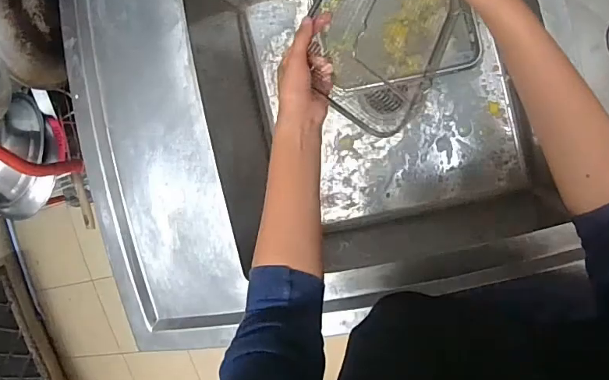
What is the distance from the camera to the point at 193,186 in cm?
70.3

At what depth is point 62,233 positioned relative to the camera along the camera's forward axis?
1810 mm

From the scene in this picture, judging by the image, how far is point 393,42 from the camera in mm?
873

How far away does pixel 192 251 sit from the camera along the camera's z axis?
0.718m

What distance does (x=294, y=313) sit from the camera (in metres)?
0.437

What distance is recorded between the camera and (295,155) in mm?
525

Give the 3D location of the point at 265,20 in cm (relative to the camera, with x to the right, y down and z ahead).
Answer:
(-8.3, -34.3, 93.4)

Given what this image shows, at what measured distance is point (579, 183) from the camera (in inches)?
13.34

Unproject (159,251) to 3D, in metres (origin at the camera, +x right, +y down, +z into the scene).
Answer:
(-0.229, 0.099, 0.731)

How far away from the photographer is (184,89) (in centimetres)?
67.7

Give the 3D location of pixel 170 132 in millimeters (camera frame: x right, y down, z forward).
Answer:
(-200, -84, 693)

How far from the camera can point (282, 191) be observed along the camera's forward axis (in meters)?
0.513
